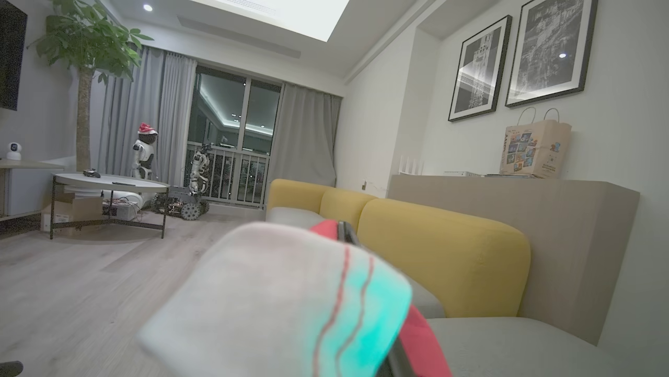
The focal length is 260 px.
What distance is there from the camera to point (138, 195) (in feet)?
10.101

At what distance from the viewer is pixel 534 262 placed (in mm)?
975

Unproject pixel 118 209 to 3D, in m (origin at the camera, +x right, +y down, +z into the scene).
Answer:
(-2.160, 0.211, 2.582)

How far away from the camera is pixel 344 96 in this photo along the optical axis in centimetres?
416.9

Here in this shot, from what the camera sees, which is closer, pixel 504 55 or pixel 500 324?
pixel 500 324

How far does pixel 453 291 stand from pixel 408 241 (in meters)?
0.378

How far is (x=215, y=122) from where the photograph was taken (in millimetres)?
4043

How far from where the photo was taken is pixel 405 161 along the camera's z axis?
2.352 m

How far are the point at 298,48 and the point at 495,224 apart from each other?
3.546 meters

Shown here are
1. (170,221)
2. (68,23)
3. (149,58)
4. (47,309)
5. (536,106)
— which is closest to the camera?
(47,309)

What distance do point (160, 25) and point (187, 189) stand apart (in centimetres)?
235.0

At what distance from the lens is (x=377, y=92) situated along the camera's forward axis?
2.948 metres

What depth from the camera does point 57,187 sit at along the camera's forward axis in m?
1.901

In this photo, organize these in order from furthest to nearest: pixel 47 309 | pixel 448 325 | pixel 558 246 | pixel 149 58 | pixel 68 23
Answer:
pixel 149 58 → pixel 68 23 → pixel 47 309 → pixel 558 246 → pixel 448 325

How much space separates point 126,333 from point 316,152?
3.259 metres

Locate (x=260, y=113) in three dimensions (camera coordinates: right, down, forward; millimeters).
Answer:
(-1174, -1199, 4198)

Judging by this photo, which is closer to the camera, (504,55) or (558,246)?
(558,246)

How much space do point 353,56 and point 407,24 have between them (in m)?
1.132

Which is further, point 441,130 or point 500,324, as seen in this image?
point 441,130

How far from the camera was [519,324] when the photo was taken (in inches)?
33.18

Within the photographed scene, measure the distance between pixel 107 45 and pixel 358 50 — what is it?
104.78 inches

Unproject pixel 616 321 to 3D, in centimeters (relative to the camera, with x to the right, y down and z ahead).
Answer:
(96.5, 45.5, 84.3)

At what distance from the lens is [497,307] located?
959 millimetres
